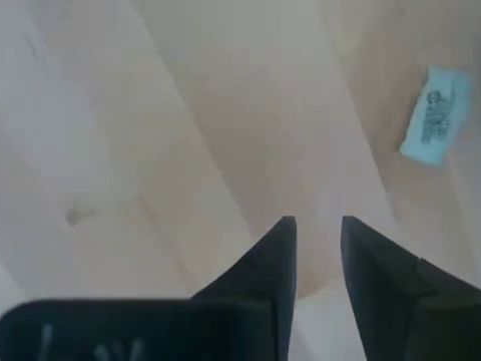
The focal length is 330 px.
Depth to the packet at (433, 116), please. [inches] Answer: The camera is 8.1 inches from the packet at (433, 116).
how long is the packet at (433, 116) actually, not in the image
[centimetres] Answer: Somewhere around 6.0 centimetres.
